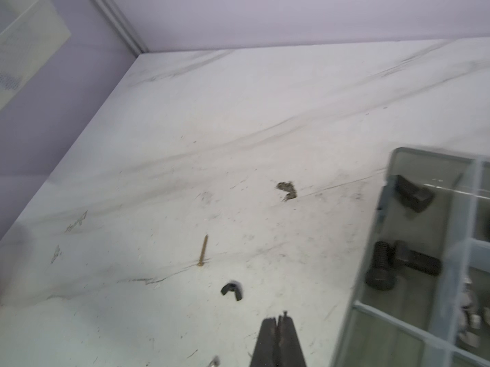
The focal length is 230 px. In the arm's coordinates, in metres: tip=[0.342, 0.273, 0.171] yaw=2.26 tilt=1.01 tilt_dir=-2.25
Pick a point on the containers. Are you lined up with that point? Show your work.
Containers: at (412, 304)
Where the gripper would land if lowered straight down: (321, 333)
Gap right in the image: about 0.085 m
Gap up in the image: about 0.020 m
Image right, in the arm's axes = (cos(yaw), sin(yaw)) = (cos(2.26), sin(2.26)) = (-0.636, 0.772)
Image up, in the arm's axes = (-sin(yaw), cos(yaw)) = (-0.772, -0.636)
Move = gap right * image right + gap up * image up = 0.085 * (-0.636, 0.772) + 0.020 * (-0.772, -0.636) = (-0.070, 0.053) m
Goal = tip + move = (0.342, 0.273) + (-0.070, 0.053) = (0.272, 0.326) m
Distance to move = sqrt((-0.070)^2 + 0.053^2) = 0.088 m
Lined up (within 0.02 m)? 0.088 >= 0.02, so no
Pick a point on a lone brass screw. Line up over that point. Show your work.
Lone brass screw: at (203, 250)
Where the gripper would land if lowered straight down: (321, 333)
Gap right in the image: about -0.142 m
Gap up in the image: about 0.090 m
Image right, in the arm's axes = (cos(yaw), sin(yaw)) = (cos(2.26), sin(2.26)) = (-0.636, 0.772)
Image up, in the arm's axes = (-sin(yaw), cos(yaw)) = (-0.772, -0.636)
Move = gap right * image right + gap up * image up = -0.142 * (-0.636, 0.772) + 0.090 * (-0.772, -0.636) = (0.021, -0.167) m
Goal = tip + move = (0.342, 0.273) + (0.021, -0.167) = (0.363, 0.106) m
Distance to move = sqrt(0.021^2 + (-0.167)^2) = 0.168 m
Lined up already (within 0.02 m)? 0.168 >= 0.02, so no
